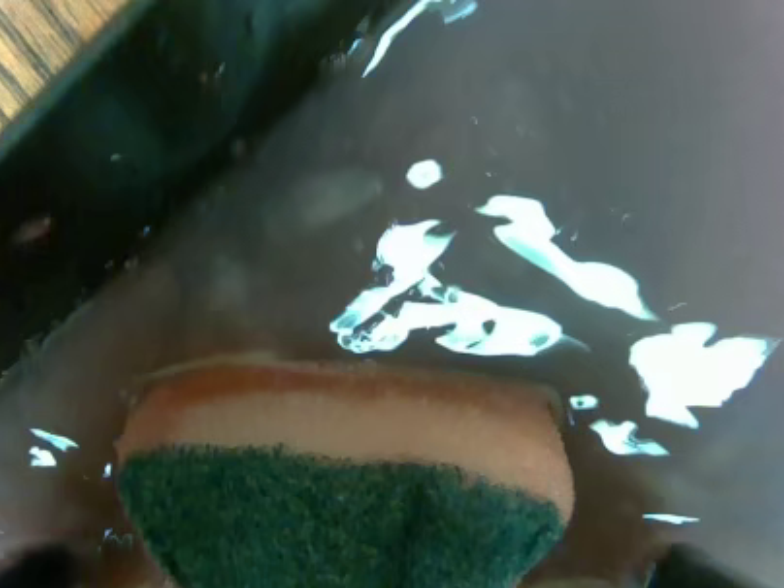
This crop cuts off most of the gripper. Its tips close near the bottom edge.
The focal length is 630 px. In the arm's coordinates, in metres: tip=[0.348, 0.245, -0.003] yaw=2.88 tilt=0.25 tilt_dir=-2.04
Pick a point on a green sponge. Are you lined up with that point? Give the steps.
Green sponge: pixel (346, 563)
Spot straight below the gripper: (355, 574)
Error right in the picture ≈ -0.002 m
Error up in the picture ≈ 0.014 m
Picture right, in the arm's axes = (cos(yaw), sin(yaw)) = (cos(2.88), sin(2.88)) = (-0.966, 0.259)
Picture up, in the arm's axes = (-sin(yaw), cos(yaw)) = (-0.259, -0.966)
Move = error right · picture right + error up · picture up = -0.002 · (-0.966, 0.259) + 0.014 · (-0.259, -0.966) = (-0.002, -0.014) m
Target = tip + move = (0.348, 0.245) + (-0.002, -0.014) = (0.346, 0.231) m
Length of the move = √((-0.002)² + (-0.014)²) = 0.014 m
Lined up (within 0.02 m)? 0.014 < 0.02, so yes
